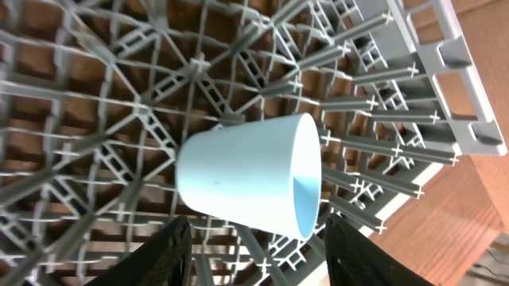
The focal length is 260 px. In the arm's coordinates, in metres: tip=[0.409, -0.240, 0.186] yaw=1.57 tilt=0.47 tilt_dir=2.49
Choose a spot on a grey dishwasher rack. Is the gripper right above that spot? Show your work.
Grey dishwasher rack: at (119, 79)
Where the gripper would land: (224, 197)
Offset right in the picture ≈ -0.075 m
Offset up in the picture ≈ 0.084 m
Picture right, in the arm's axes = (cos(yaw), sin(yaw)) = (cos(1.57), sin(1.57)) = (0.001, 1.000)
Picture up, in the arm's axes = (-sin(yaw), cos(yaw)) = (-1.000, 0.001)
Move = offset right * picture right + offset up * picture up = -0.075 * (0.001, 1.000) + 0.084 * (-1.000, 0.001) = (-0.084, -0.075) m
Target = tip + move = (0.409, -0.240) + (-0.084, -0.075) = (0.325, -0.315) m
Distance to move = sqrt((-0.084)^2 + (-0.075)^2) = 0.113 m
Lined up (within 0.02 m)? 0.113 >= 0.02, so no
